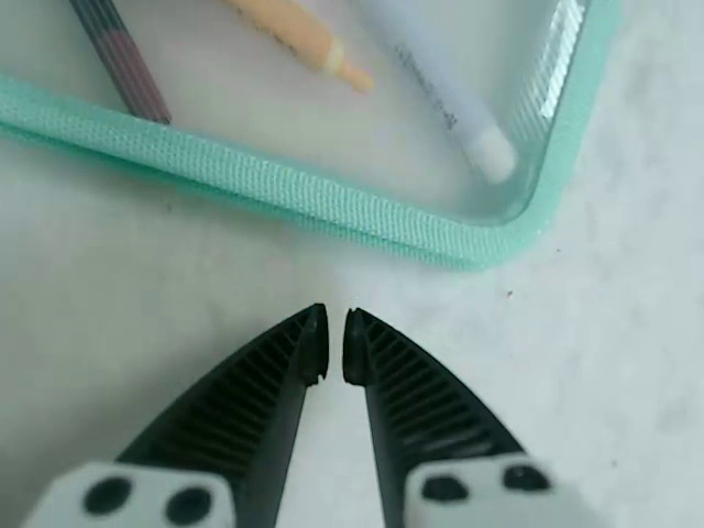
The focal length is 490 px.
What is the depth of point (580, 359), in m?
0.188
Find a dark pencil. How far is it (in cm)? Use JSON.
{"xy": [118, 52], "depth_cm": 14.6}
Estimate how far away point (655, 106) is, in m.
0.196
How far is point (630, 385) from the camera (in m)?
0.191
